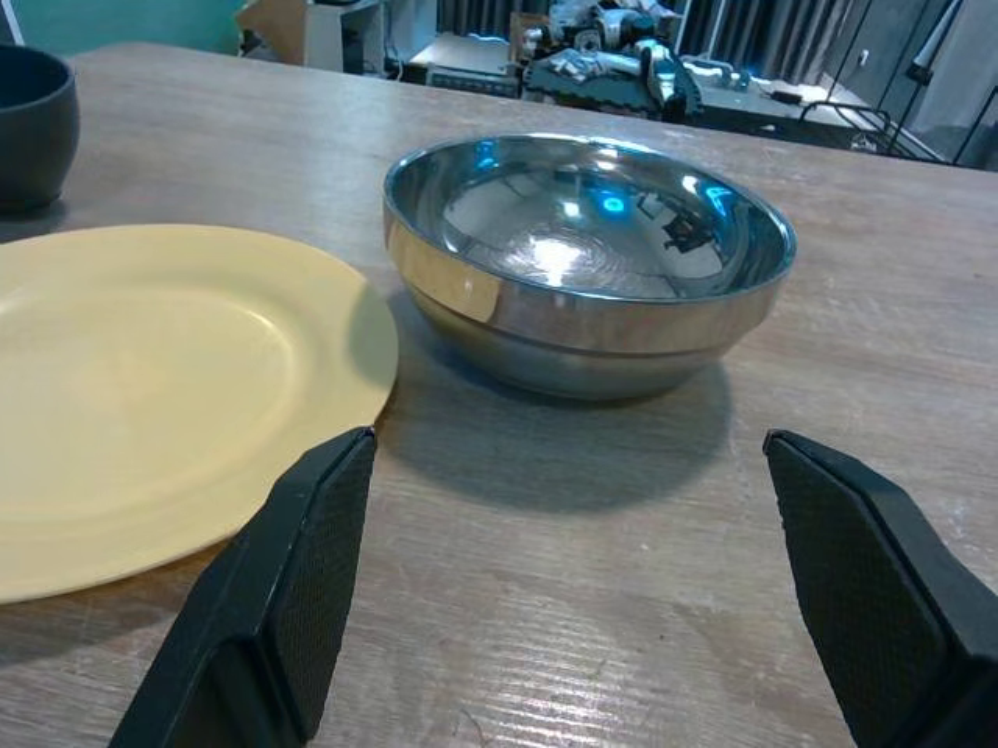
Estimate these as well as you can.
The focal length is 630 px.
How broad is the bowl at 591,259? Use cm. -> roughly 14.1 centimetres
